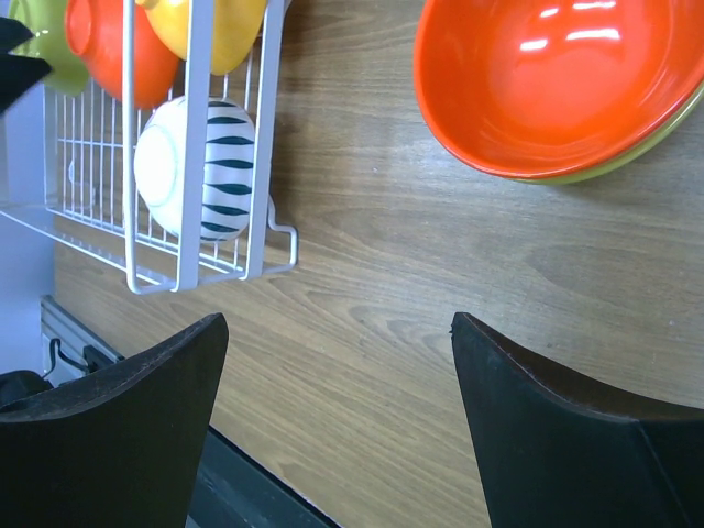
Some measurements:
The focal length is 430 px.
Prompt: nearer the camera? the spot at pixel <439, 364> or the spot at pixel <488, 171>
Response: the spot at pixel <488, 171>

Prompt: Estimate the distance from the camera to the spot at pixel <420, 34>. Round it.
Response: 0.19 m

Prompt: From where this photo was taken, how far away is the spot at pixel <531, 232>? Round it.
Response: 0.24 m

Prompt: Could you estimate how far the spot at pixel <541, 321> is from the camera? Round it.
Response: 0.24 m

Prompt: How far away does the spot at pixel <531, 263> sit from the point where this was shot? Round it.
Response: 0.24 m

Prompt: How far from the camera would you say the spot at pixel <517, 440> is? Round it.
Response: 0.09 m

